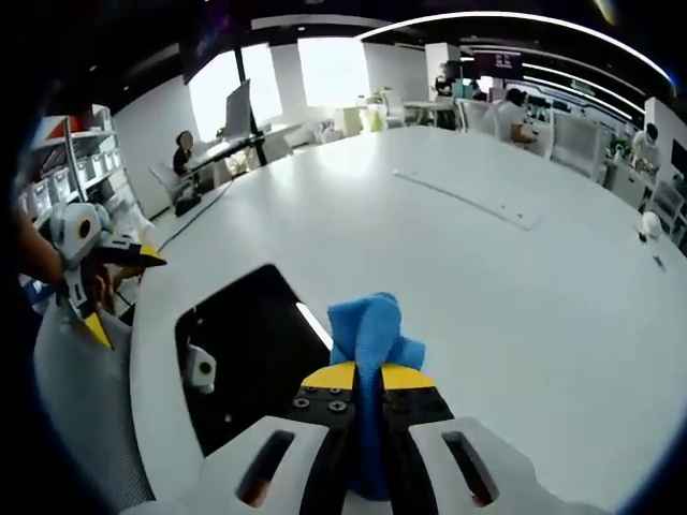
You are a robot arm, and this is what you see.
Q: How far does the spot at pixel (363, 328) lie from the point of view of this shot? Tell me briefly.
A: About 116 millimeters.
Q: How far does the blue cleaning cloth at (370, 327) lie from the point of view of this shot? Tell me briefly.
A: About 115 millimeters.
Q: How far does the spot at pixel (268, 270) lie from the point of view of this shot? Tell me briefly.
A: About 260 millimeters.
